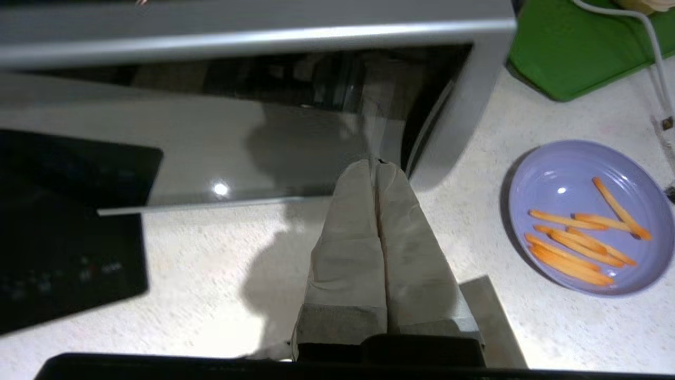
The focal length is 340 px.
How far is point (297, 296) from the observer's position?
1.270 ft

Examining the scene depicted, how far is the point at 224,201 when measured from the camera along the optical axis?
40.8cm

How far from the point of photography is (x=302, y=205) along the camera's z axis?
418mm

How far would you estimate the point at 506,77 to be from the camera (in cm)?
46.6

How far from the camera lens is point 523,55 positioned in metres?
0.47

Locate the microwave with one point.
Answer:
[253, 37]

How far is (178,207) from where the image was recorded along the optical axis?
414 mm

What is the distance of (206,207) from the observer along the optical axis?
416 mm

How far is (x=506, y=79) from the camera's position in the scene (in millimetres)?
464
